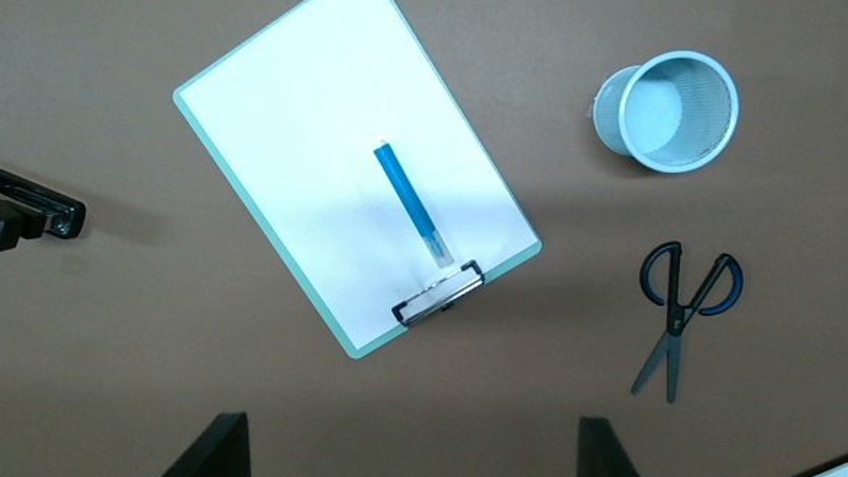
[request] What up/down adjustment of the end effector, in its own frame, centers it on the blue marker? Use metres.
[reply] About 0.061 m up.
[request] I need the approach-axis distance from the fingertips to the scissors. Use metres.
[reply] 0.372 m ahead.
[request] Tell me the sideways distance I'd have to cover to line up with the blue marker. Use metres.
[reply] For the blue marker: 0.038 m to the left.
